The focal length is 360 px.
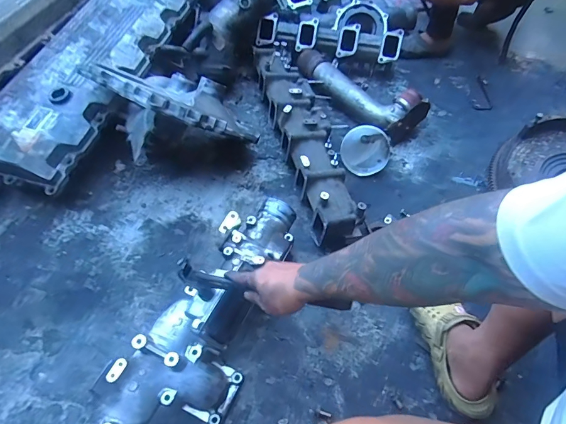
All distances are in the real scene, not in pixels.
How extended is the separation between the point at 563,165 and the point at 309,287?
91.4 cm

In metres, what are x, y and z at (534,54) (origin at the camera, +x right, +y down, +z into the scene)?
(1.007, -0.629, 1.351)

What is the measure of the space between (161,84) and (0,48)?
0.380 metres

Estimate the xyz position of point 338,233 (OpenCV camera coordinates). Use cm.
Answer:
(14.3, 5.5, 89.5)

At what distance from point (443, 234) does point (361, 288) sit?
4.95 inches

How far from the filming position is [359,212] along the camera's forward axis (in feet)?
3.041

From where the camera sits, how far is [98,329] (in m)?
0.883

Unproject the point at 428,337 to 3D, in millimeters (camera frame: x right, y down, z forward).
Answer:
(308, 264, 733)

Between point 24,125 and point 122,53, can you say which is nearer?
point 24,125

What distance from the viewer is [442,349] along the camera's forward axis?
697mm

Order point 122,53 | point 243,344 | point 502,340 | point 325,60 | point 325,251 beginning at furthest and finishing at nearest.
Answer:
point 325,60 > point 122,53 > point 325,251 > point 243,344 > point 502,340

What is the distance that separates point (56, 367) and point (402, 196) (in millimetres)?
951

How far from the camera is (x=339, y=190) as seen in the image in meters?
0.955

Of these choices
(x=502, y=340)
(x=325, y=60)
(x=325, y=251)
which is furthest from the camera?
(x=325, y=60)

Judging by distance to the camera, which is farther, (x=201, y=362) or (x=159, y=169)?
(x=159, y=169)

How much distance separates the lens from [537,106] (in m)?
1.204

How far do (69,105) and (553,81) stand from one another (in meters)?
1.611

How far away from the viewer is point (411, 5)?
146.0 cm

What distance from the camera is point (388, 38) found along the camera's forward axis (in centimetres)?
122.3

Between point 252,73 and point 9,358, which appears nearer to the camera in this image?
point 9,358

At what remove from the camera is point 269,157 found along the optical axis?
1.158 m

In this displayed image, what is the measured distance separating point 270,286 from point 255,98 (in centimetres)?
94.6

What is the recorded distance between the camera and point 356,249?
435 millimetres
